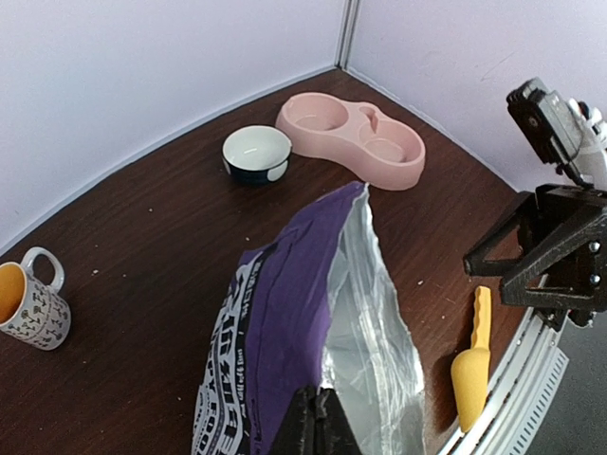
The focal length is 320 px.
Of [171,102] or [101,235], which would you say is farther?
[171,102]

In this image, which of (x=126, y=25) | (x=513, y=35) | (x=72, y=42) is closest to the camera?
(x=72, y=42)

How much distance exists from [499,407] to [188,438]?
432 mm

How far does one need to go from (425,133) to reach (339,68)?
0.33 m

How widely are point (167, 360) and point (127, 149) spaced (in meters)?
0.42

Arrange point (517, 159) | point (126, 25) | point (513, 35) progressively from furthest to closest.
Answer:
point (517, 159) → point (513, 35) → point (126, 25)

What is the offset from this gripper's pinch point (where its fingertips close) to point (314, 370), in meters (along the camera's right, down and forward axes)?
(0.000, -0.011, 0.002)

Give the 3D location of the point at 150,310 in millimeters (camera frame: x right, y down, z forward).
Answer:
(-227, 102, 402)

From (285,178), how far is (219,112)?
252 mm

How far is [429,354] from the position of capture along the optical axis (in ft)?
1.34

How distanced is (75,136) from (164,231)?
0.828 feet

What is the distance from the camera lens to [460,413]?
33.5 cm

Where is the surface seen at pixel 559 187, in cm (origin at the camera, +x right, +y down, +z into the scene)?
(18.4, -3.8, 18.7)

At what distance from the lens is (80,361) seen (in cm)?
34.5

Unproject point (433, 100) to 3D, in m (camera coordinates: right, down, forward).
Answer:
(0.307, -0.346, 0.713)

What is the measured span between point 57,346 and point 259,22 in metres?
0.70

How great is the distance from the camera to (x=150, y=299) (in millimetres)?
411

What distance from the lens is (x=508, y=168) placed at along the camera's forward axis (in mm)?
661

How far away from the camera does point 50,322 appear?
1.042 ft

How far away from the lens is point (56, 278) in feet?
1.22

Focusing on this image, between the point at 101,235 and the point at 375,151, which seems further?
the point at 375,151

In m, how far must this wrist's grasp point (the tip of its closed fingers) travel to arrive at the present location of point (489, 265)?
0.17

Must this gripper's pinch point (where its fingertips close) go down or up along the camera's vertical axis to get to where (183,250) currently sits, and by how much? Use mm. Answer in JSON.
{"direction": "up", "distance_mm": 33}

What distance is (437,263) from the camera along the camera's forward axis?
0.49 metres

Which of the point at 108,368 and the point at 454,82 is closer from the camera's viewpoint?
the point at 108,368

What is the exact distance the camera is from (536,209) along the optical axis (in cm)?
19.5

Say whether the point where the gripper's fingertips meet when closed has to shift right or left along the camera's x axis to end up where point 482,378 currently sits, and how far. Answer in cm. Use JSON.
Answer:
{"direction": "right", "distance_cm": 21.6}
